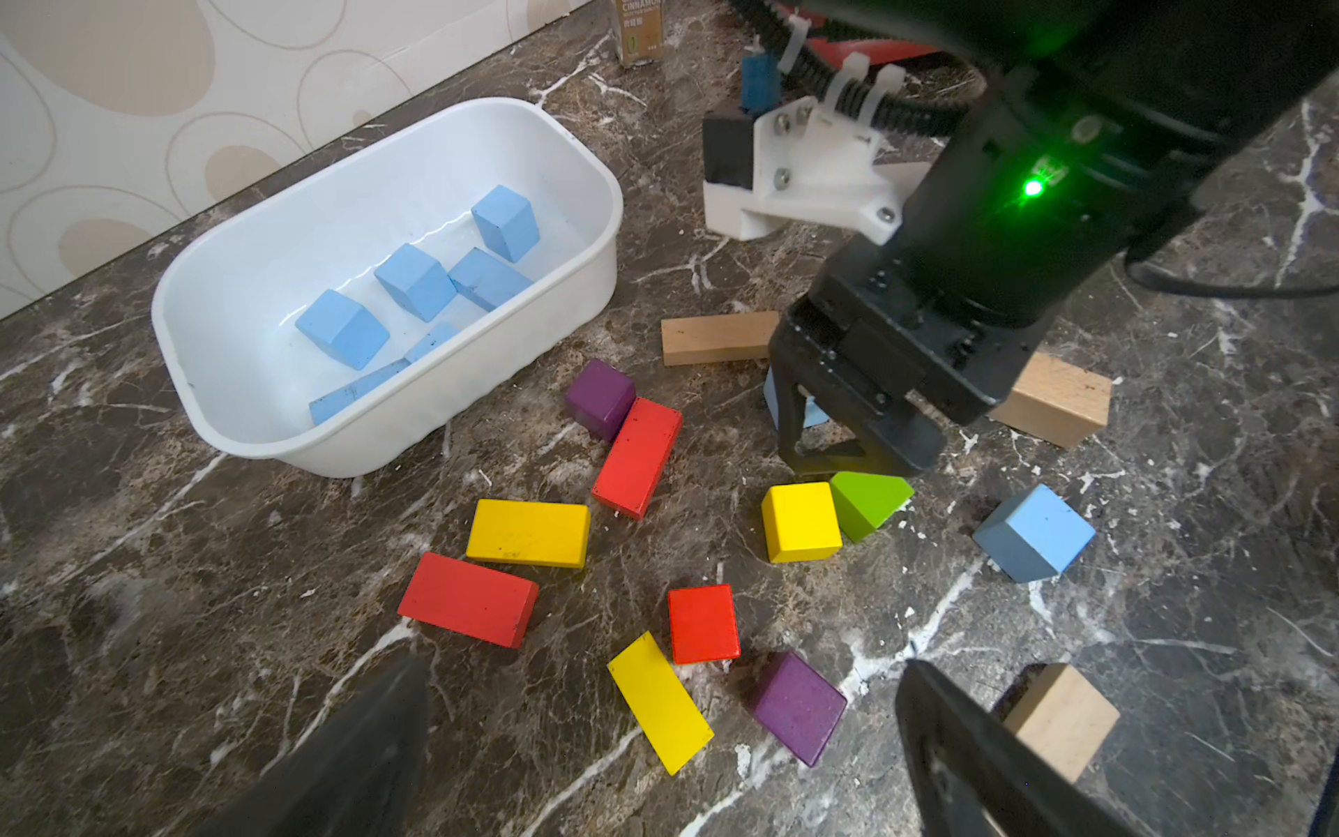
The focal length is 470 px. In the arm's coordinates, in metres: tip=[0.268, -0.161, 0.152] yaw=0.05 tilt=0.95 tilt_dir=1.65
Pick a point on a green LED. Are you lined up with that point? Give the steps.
Green LED: at (1033, 187)
Going straight down, the gripper lands at: (678, 680)
Error right in the image ~ 0.095 m
Error up in the image ~ 0.103 m
Image right, in the arm's axes = (cos(yaw), sin(yaw)) = (cos(0.05), sin(0.05)) = (0.999, 0.050)
Image up, in the arm's axes = (-sin(yaw), cos(yaw)) = (-0.050, 0.999)
Move = error right * image right + error up * image up = 0.095 * (0.999, 0.050) + 0.103 * (-0.050, 0.999) = (0.090, 0.108) m
Target = tip + move = (0.268, -0.161) + (0.090, 0.108) = (0.358, -0.053) m
Length of the move = sqrt(0.090**2 + 0.108**2) = 0.141 m
Lined up (within 0.02 m)? 0.141 >= 0.02, so no
